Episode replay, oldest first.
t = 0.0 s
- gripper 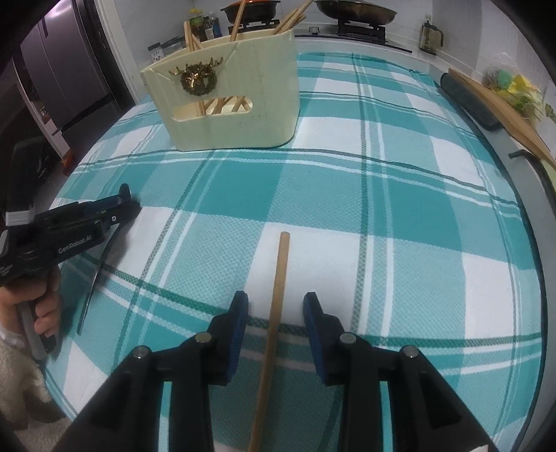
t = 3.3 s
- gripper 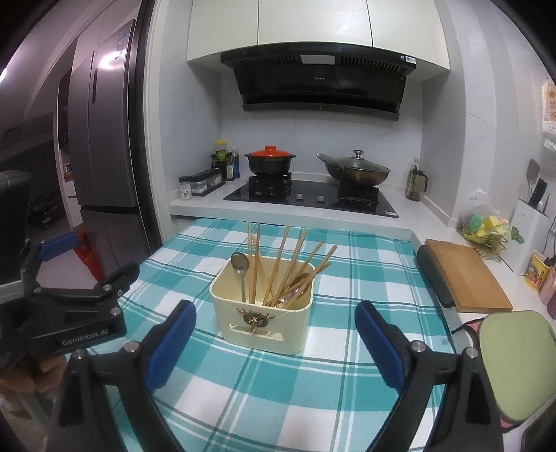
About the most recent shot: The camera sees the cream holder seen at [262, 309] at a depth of 293mm.
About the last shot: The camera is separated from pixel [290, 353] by 340mm.
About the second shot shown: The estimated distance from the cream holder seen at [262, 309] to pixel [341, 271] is 331mm.
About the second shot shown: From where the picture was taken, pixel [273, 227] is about 784mm away.
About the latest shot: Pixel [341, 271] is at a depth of 557mm.
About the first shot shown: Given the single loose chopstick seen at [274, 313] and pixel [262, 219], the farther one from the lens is pixel [262, 219].
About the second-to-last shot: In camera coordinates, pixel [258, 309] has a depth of 137mm.
